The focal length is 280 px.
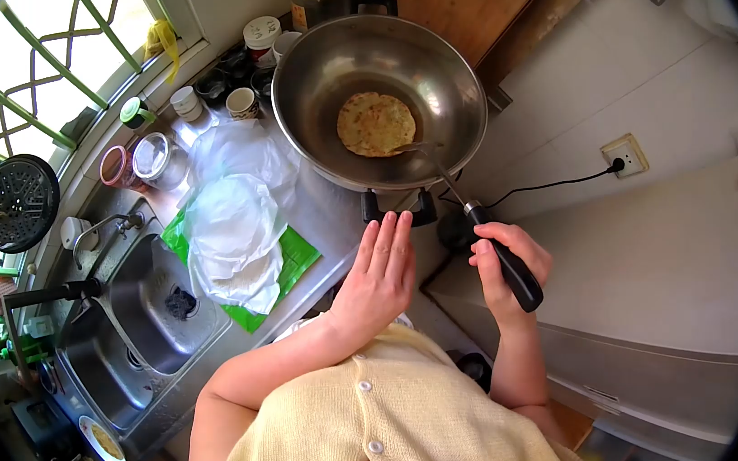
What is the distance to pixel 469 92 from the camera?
409 millimetres

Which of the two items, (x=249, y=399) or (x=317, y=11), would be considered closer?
(x=249, y=399)

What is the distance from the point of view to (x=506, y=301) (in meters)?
0.237

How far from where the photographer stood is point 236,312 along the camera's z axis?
50.2cm

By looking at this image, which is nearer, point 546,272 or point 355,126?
point 546,272

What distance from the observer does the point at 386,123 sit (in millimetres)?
512

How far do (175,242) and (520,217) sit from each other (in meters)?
1.149

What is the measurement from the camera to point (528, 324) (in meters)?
0.254

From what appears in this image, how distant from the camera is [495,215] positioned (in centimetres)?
111.3

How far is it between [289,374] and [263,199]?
13.11 inches

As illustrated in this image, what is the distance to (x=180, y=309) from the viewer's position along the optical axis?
64.0cm

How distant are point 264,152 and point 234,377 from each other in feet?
1.461

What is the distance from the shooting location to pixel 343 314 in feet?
0.979

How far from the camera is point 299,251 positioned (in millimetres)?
544

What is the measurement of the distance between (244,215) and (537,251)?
48.2cm

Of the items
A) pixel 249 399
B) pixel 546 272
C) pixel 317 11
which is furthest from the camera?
pixel 317 11

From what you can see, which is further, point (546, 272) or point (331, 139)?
point (331, 139)

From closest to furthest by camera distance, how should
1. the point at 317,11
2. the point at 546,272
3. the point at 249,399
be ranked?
the point at 546,272 < the point at 249,399 < the point at 317,11

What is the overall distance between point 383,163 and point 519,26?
15.93 inches

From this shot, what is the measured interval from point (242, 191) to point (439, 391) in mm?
472

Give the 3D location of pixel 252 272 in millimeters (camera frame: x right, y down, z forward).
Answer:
(-229, 83, 514)

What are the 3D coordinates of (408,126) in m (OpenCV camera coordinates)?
(0.078, -0.202, 0.511)

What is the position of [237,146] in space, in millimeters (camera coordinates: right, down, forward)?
(-288, -183, 542)
